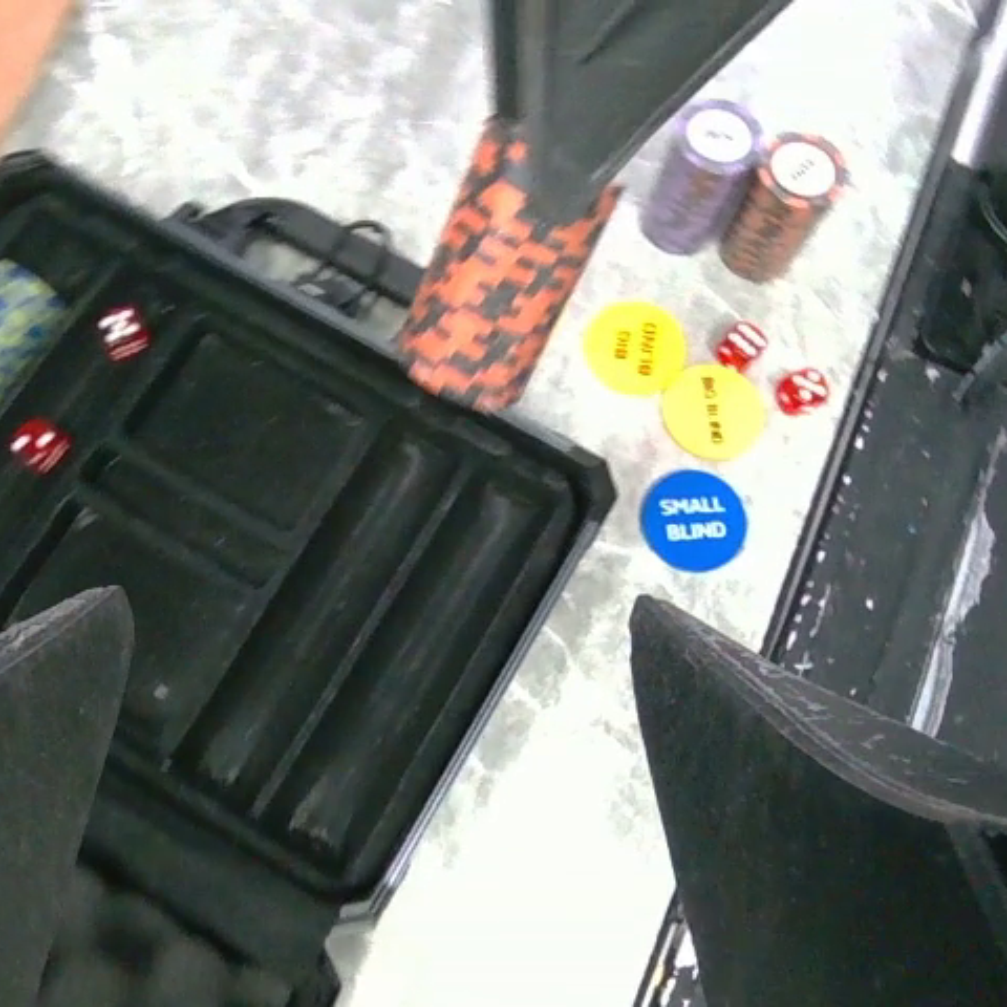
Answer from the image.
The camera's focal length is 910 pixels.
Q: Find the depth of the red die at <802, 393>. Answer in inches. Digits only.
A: 16.8
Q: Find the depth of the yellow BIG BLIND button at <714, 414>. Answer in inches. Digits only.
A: 17.2
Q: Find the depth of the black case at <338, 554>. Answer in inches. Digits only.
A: 16.0
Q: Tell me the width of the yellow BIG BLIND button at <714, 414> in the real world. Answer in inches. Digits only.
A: 1.9
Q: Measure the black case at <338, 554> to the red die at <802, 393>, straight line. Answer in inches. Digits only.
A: 9.1
